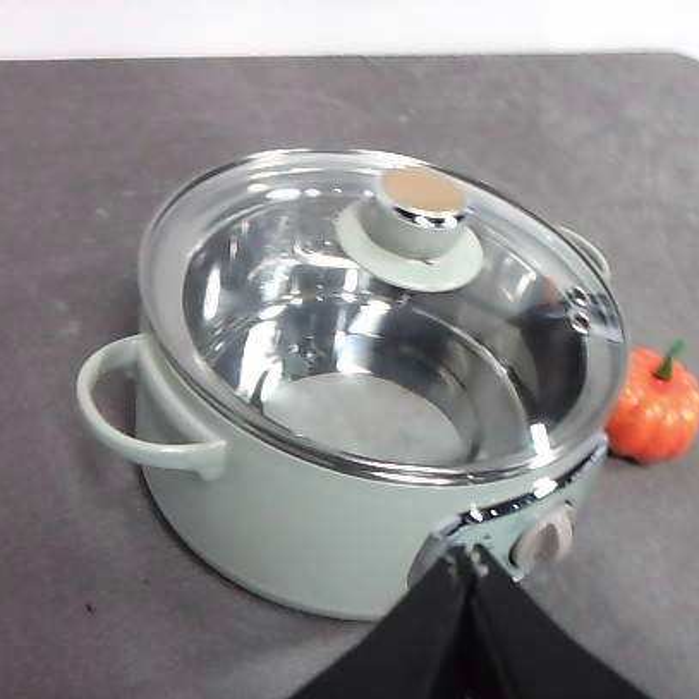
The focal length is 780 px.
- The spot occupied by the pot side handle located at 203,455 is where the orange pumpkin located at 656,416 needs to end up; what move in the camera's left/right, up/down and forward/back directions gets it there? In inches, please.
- 9 inches left, 1 inch down, 8 inches back
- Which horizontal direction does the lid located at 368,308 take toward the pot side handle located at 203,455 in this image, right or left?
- Left
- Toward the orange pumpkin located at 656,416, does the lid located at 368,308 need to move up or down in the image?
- Down
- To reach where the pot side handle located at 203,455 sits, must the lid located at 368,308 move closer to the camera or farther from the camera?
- Closer
